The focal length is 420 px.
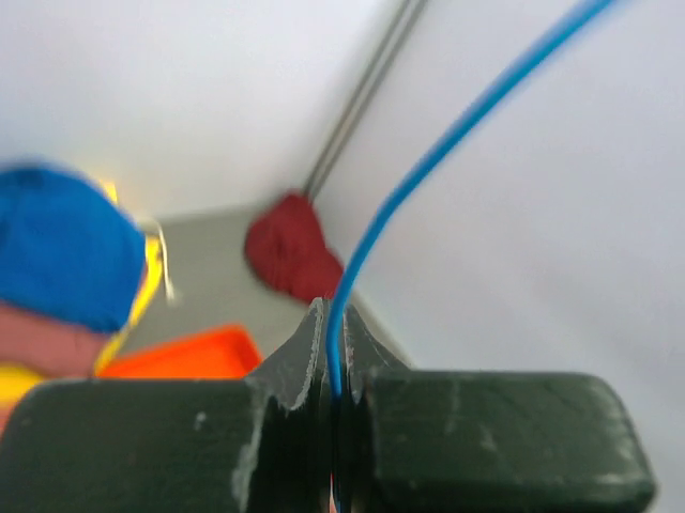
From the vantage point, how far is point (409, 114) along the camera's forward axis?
68.7cm

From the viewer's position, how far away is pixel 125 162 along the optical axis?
1.831 ft

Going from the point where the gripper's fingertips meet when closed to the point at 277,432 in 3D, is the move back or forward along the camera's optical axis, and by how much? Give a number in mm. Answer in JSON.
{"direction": "back", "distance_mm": 110}

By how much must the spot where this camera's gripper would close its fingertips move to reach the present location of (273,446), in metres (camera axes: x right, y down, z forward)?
(-0.003, -0.001, -0.111)

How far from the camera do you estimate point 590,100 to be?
1.681 feet

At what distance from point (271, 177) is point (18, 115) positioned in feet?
1.32

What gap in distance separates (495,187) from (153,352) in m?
0.51

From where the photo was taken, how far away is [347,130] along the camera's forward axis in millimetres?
767

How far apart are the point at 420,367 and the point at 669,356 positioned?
14.49 inches

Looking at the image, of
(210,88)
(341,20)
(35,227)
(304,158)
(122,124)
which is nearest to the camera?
(35,227)

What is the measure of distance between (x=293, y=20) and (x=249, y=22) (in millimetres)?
66

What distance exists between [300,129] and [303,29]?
0.18m

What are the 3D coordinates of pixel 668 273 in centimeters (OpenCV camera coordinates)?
(38.4, 1.7, 49.1)

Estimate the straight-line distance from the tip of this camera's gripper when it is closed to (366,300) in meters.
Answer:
0.66

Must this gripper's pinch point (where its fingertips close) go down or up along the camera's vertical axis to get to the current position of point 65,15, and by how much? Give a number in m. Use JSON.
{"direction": "up", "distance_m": 0.248}

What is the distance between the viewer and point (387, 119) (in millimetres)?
717

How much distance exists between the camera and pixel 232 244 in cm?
73.5

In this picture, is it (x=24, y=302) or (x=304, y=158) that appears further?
(x=304, y=158)

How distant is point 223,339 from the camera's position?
0.56 metres

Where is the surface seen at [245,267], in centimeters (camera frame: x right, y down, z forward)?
(-16.6, 1.5, 71.3)

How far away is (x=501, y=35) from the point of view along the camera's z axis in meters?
0.57

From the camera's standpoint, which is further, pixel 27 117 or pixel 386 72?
pixel 386 72

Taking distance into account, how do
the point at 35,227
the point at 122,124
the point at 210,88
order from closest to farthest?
the point at 35,227 < the point at 122,124 < the point at 210,88

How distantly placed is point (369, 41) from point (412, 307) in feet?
1.47

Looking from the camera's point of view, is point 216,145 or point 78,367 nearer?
point 78,367

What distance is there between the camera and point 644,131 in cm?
48.2

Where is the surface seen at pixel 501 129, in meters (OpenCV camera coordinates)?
(0.224, -0.183, 0.592)
